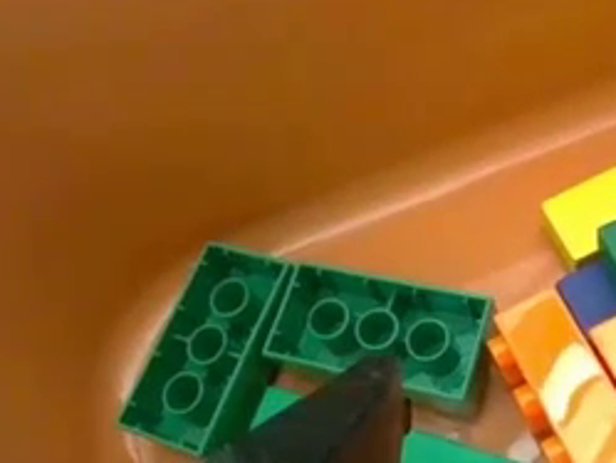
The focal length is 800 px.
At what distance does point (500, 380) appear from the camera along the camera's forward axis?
0.777 feet

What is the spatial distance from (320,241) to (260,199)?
0.99 inches

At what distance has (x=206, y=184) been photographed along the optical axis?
269 millimetres

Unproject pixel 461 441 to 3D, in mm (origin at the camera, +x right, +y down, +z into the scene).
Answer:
(46, 63, 234)

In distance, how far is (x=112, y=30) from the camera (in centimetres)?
22.3

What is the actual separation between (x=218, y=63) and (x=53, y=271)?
0.084 meters

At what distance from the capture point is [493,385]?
23.8cm

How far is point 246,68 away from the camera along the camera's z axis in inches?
9.40

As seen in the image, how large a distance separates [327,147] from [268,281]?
0.156 feet

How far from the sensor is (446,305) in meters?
0.237

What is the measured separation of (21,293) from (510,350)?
144mm

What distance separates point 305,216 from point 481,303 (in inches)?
3.11

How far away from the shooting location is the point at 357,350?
0.812 feet

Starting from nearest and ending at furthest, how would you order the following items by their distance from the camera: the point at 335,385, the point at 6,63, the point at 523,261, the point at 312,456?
the point at 312,456
the point at 335,385
the point at 6,63
the point at 523,261

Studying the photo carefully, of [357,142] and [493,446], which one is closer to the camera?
[493,446]

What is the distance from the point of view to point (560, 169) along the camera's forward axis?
0.263 metres

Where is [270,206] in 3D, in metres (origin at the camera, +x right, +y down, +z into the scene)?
(-0.011, -0.008, 0.282)

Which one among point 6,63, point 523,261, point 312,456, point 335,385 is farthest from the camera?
point 523,261

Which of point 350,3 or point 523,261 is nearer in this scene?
point 350,3

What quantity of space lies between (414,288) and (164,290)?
0.314ft

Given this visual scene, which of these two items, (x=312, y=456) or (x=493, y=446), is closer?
(x=312, y=456)

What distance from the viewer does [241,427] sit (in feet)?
0.811

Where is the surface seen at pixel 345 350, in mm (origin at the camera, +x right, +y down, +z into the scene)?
(12, 36, 247)
